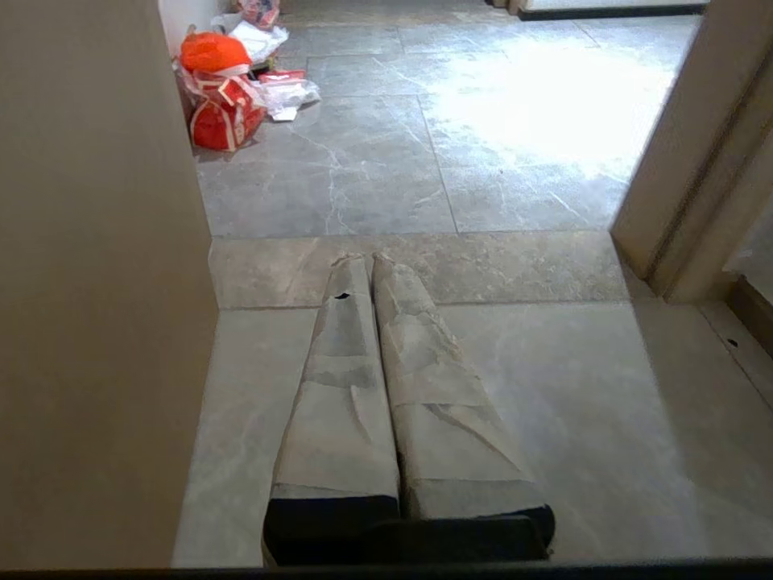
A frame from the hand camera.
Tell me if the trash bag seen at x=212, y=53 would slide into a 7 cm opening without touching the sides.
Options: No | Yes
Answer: No
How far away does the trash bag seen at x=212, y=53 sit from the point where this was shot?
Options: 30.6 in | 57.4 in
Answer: 57.4 in
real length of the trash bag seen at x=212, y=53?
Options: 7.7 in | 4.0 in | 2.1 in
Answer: 7.7 in
